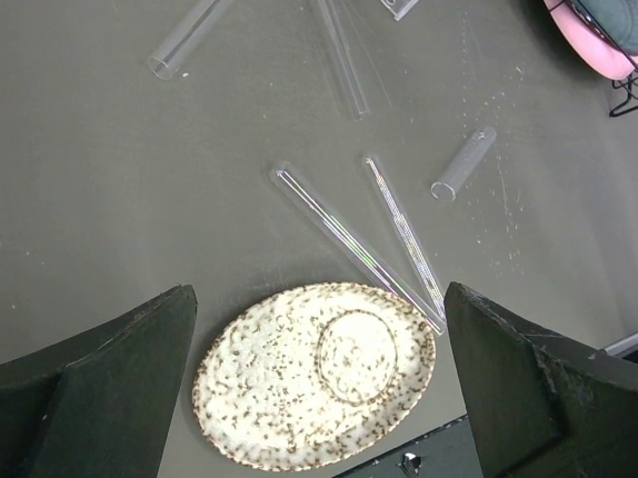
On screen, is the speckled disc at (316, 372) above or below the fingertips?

below

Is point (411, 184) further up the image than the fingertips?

yes

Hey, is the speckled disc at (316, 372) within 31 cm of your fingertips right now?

yes

